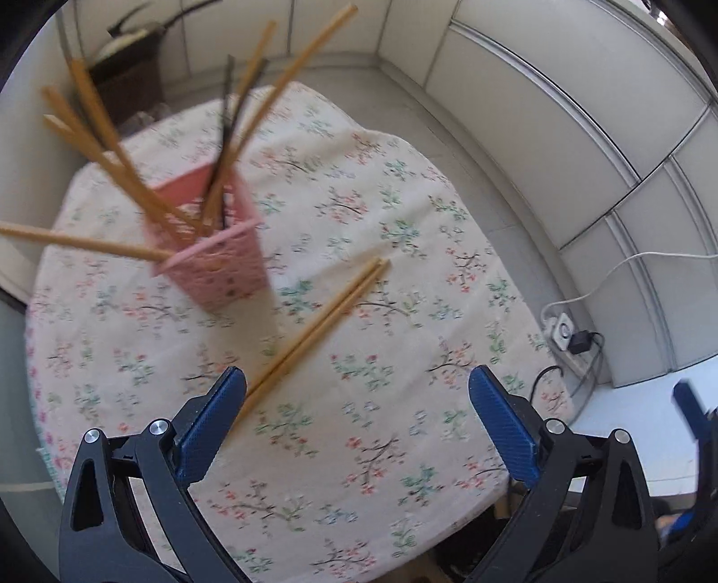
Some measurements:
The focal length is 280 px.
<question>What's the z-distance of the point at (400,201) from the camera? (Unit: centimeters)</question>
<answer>30.7 centimeters</answer>
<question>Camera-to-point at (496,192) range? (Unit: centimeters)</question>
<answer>76.4 centimeters</answer>
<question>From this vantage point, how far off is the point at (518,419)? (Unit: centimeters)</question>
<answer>7.0 centimeters</answer>
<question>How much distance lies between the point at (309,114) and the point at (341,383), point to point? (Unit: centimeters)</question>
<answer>36.6 centimeters</answer>
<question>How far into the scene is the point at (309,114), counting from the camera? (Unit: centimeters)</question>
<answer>34.3 centimeters</answer>
